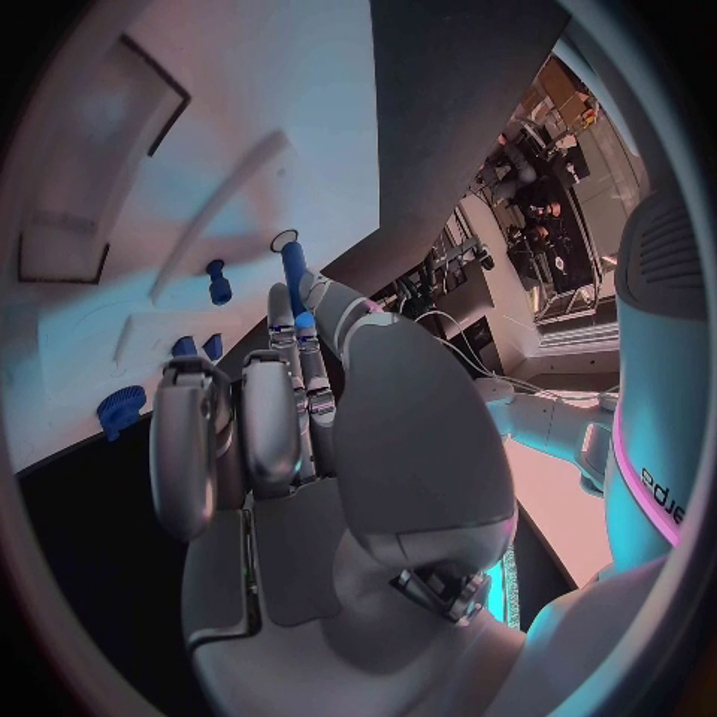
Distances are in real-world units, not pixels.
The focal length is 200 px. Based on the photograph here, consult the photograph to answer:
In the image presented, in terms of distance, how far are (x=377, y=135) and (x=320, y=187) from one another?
46 mm

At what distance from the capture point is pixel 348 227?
0.593 feet

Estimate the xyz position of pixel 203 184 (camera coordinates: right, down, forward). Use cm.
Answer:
(-6.5, -6.1, 6.1)

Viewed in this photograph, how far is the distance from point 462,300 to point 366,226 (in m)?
1.42

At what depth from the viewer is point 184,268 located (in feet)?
0.28

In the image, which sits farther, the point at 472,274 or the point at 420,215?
the point at 472,274

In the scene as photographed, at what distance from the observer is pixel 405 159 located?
12.9 cm

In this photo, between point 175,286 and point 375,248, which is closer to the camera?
point 175,286

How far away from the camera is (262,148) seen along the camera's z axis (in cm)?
6.6

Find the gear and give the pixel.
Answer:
(121,407)

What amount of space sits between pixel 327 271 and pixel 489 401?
36.5cm

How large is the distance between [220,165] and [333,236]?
0.420 feet

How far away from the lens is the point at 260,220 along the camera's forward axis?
0.10 meters

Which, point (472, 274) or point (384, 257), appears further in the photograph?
point (472, 274)

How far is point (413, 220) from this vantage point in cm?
26.0

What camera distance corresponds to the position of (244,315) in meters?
0.20

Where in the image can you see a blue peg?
[298,289]

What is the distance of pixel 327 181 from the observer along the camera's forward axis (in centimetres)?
11.1

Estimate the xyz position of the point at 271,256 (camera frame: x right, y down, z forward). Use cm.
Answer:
(-6.2, -6.2, 13.8)
